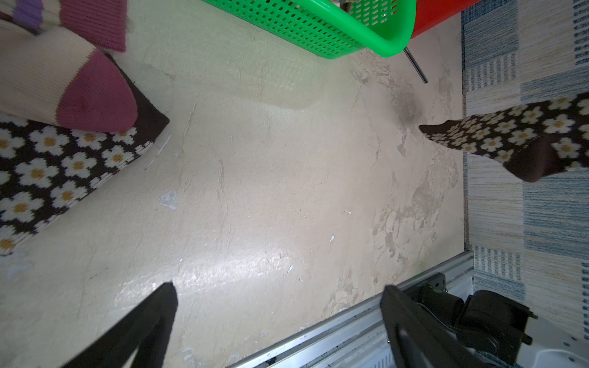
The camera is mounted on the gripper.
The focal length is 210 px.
Distance the end effector must still advance to draw level with the sock seen at <64, 87> (cm)? Round it.
9 centimeters forward.

Along the gripper's pointing direction, how far is the fingertip plane from the green perforated plastic basket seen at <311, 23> (cm)? Round it.
About 20 centimeters, forward only.

To center the gripper on the sock seen at <64, 87>, go left or right?
Easy: left.

What's the sideways correction so the jaws line up with the green perforated plastic basket (cm)? Round it.
Looks like 3 centimeters to the right.

Where is the sock seen at <64, 87> vertically relative to where my hand is pointing, in the wrist camera image (cm)? Round it.
I'd say 8 centimeters up.

